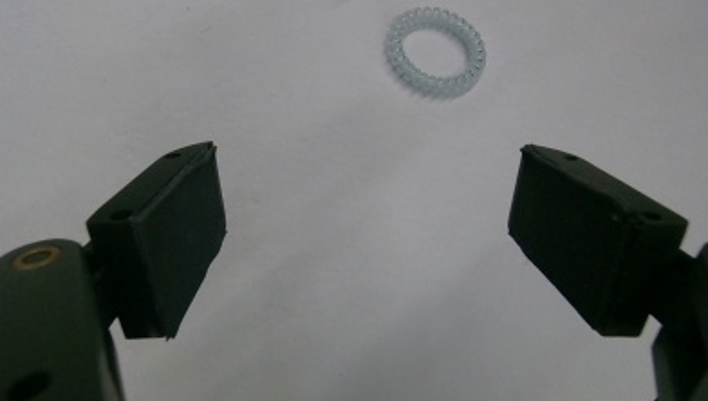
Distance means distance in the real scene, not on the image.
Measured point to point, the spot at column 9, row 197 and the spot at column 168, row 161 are 13.4 cm apart.
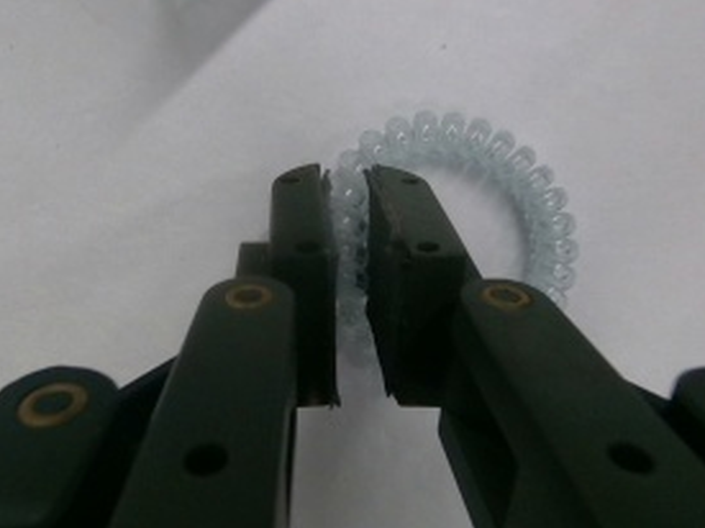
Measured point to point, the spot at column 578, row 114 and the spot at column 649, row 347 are 5.3 cm apart.
